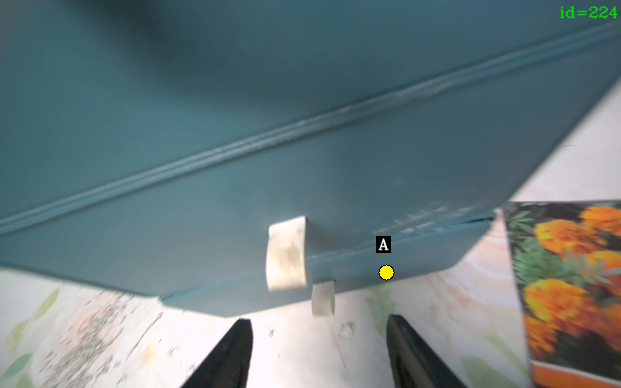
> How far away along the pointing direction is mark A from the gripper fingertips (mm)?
49 millimeters or so.
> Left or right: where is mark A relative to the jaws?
The answer is right.
